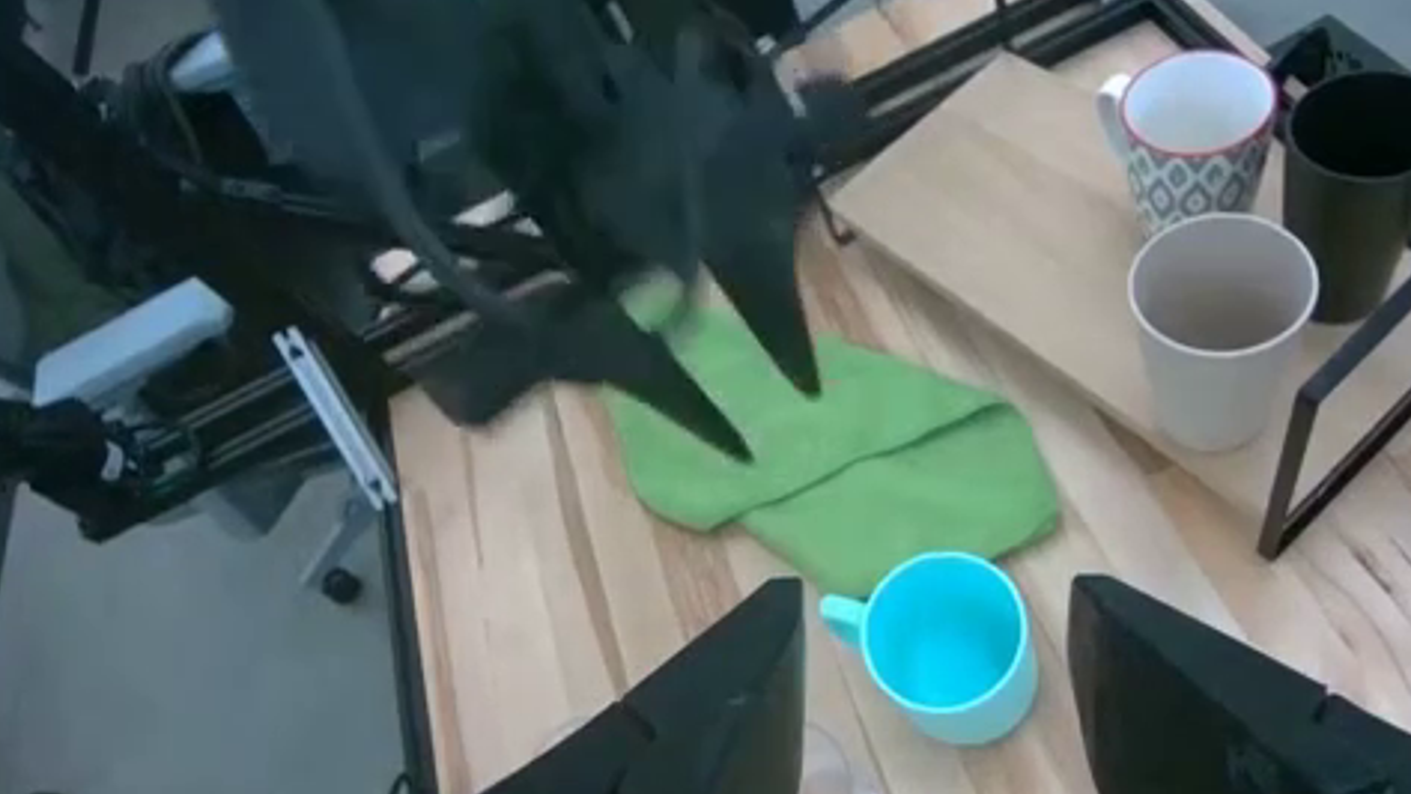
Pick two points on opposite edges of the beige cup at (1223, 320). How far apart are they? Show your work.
Physical size ≈ 12.7 cm
Endpoints: (1223, 216), (1223, 449)
Size in the image = 449 − 216 = 233 px
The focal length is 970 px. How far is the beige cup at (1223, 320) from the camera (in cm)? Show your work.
Depth = focal length × physical size ÷ size in the image = 970 × 12.7 ÷ 233 = 52.9 cm
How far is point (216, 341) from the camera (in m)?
1.08
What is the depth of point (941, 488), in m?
0.63
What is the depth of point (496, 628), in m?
0.68
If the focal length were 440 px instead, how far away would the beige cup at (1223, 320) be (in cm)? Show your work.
Depth = focal length × physical size ÷ size in the image = 440 × 12.7 ÷ 233 = 24.0 cm
